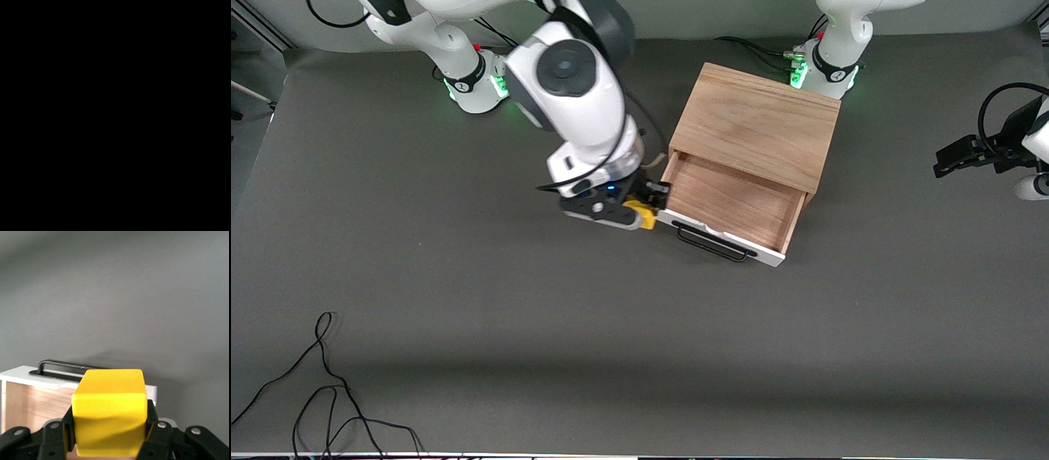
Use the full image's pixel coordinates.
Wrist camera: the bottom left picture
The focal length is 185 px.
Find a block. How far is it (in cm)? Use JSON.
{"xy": [109, 411], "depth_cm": 12.1}
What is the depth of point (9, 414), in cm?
40.3
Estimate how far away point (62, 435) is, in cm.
10.9
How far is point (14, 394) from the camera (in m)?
0.412
